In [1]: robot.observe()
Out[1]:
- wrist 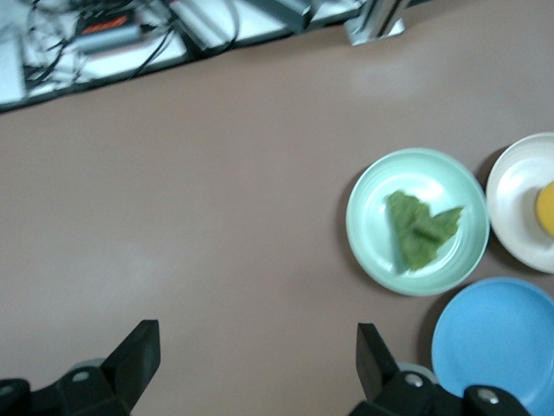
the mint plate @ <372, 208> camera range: 0.478 m.
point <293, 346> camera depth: 0.459 m.
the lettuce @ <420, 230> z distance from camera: 0.463 m.
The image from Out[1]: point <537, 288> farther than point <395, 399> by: 0.360 m.
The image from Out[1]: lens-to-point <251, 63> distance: 0.503 m.
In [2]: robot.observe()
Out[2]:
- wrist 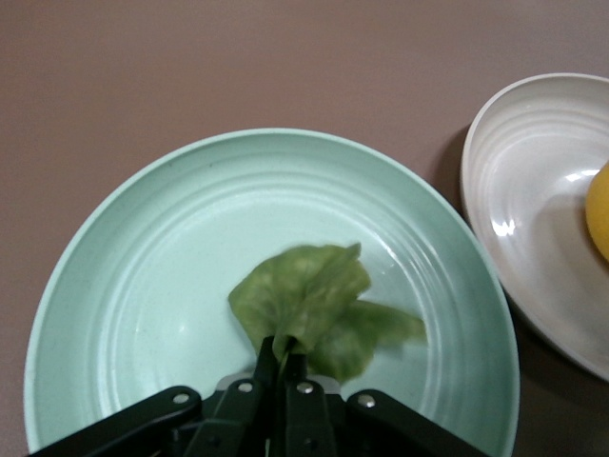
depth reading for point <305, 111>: 0.226 m.
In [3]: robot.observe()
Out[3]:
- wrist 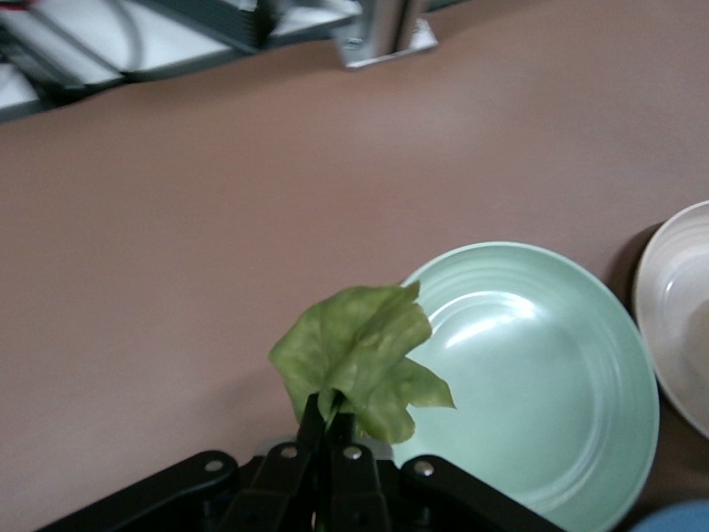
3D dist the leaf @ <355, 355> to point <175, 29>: 0.344 m.
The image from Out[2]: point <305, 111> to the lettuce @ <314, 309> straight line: 0.131 m.
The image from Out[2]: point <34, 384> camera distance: 0.130 m.
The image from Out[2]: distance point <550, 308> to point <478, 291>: 0.057 m.
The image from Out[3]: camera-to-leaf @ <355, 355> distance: 0.142 m.
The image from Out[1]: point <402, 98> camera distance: 0.505 m.
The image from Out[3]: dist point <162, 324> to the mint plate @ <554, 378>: 0.269 m.
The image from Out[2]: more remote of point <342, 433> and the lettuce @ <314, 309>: The lettuce @ <314, 309>.
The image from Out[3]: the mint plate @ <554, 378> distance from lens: 0.294 m.
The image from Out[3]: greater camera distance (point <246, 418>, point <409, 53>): Point <409, 53>.
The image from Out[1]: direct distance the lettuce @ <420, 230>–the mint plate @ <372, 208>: 0.071 m.
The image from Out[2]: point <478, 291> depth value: 0.167 m.
